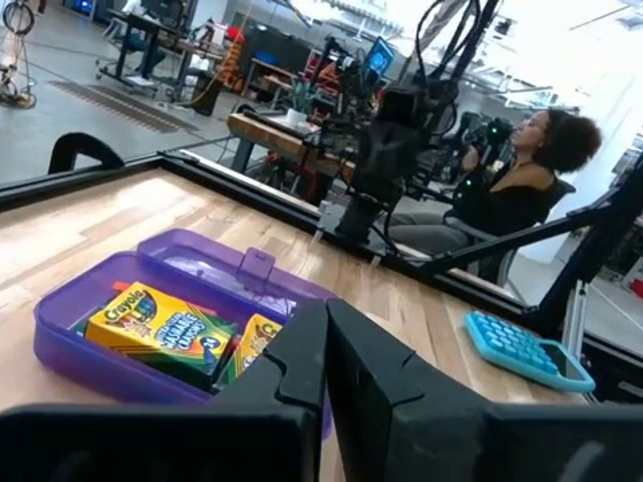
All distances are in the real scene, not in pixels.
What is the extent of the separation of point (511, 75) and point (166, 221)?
5135 mm

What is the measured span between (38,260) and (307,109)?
6.639 feet

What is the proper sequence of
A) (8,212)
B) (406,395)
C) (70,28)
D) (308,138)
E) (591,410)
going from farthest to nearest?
1. (70,28)
2. (308,138)
3. (8,212)
4. (406,395)
5. (591,410)

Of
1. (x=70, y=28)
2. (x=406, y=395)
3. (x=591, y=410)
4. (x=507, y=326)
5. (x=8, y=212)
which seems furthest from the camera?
(x=70, y=28)

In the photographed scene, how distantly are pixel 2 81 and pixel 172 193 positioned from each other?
386.0cm

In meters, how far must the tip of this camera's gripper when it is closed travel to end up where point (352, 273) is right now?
0.577

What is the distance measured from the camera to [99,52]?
5576mm

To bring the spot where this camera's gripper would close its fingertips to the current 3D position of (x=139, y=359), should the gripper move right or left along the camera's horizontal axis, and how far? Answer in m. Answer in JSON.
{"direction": "left", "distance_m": 0.135}

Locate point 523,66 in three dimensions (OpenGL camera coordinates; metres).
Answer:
(2.151, 1.875, -4.787)

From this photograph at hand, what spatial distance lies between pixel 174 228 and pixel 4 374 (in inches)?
10.72

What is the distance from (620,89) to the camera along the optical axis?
4501mm

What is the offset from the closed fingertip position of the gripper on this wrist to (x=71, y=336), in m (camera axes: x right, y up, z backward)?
(-0.170, -0.044, -0.169)

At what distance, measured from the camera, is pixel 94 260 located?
0.429 meters

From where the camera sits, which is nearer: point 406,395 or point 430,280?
point 406,395

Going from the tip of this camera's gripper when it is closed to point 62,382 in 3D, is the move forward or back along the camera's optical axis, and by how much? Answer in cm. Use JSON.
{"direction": "forward", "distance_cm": 17.6}

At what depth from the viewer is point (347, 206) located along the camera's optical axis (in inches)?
30.52

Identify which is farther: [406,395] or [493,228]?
[493,228]

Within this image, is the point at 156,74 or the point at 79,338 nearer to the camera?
the point at 79,338

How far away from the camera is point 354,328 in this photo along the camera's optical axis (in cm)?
8.5

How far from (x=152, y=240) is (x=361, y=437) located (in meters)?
0.459

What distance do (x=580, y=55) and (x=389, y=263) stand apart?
16.304ft

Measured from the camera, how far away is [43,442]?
3.2 cm

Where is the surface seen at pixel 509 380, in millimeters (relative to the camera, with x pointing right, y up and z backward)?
(238, -178, -563)

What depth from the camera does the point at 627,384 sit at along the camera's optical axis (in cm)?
76.9

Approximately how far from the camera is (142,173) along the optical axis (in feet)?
2.311

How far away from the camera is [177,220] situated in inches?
23.47

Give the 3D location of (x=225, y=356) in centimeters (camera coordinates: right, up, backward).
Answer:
(-7.6, -9.2, -33.9)
